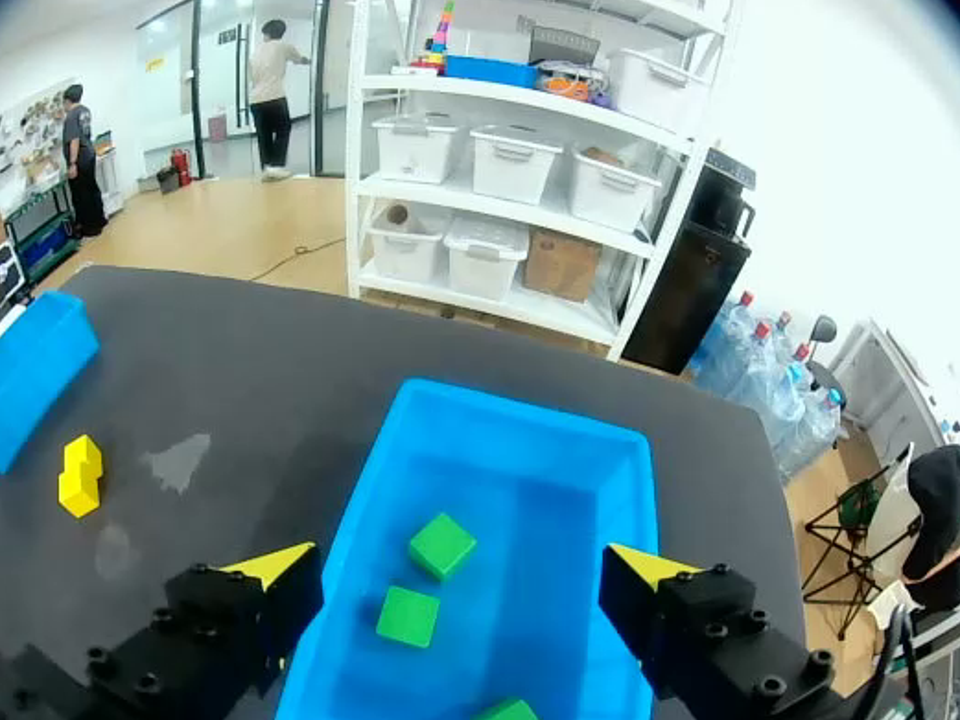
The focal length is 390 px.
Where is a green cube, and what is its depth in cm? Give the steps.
Pixel: (439, 547)
Endpoints: (421, 567), (462, 526)
Apparent span = sqrt((462 - 421)^2 + (567 - 526)^2) = 58 px
True span: about 3.6 cm
Distance = focal length * true span / apparent span = 390 * 3.6 / 58 = 24.2 cm
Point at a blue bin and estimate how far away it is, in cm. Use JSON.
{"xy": [546, 483], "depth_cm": 28.9}
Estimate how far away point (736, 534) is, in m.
0.293
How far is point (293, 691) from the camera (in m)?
0.123
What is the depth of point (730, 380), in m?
1.236
